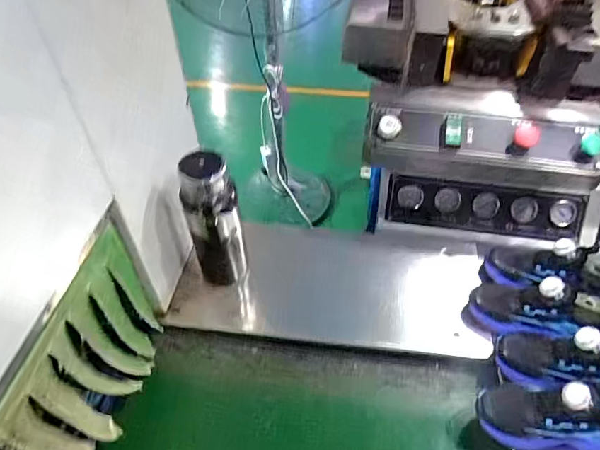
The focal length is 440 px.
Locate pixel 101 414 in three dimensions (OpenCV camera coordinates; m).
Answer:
(-0.259, 0.249, 0.599)

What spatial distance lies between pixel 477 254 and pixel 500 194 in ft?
0.521

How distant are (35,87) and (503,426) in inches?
26.15

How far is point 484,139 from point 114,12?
585mm

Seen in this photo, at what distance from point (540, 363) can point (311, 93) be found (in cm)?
200.8

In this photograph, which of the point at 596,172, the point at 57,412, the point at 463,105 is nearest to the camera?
the point at 57,412

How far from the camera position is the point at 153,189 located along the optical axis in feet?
2.230

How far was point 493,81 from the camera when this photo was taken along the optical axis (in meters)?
0.809

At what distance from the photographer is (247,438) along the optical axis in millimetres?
645

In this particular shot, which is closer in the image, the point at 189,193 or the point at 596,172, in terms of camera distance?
the point at 189,193

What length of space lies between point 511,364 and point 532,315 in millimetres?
85

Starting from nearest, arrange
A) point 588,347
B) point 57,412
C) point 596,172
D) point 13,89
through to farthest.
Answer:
point 13,89
point 57,412
point 588,347
point 596,172

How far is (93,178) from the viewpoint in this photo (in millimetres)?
527

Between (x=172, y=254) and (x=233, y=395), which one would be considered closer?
(x=233, y=395)

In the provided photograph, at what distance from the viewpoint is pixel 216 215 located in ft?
2.124

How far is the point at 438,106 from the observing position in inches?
31.27

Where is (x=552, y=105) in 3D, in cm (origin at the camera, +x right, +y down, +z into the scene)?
(44.8, -21.1, 76.3)

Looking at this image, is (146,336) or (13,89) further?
(146,336)

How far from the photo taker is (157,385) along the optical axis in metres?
0.681

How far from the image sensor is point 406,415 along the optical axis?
0.656 m

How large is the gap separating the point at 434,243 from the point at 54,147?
27.43 inches

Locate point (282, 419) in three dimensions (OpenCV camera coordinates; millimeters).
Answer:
(-25, 288, 658)

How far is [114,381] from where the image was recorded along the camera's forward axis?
610mm
